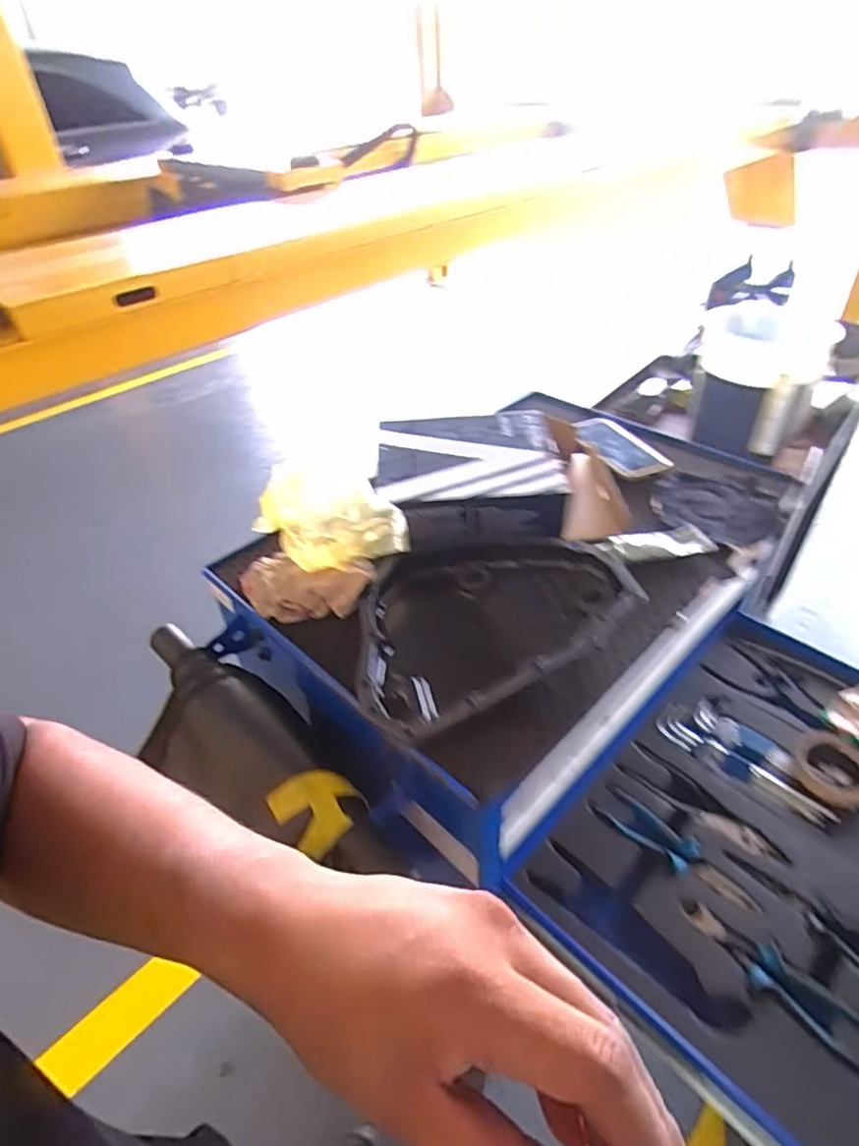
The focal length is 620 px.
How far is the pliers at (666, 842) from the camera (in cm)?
72.1
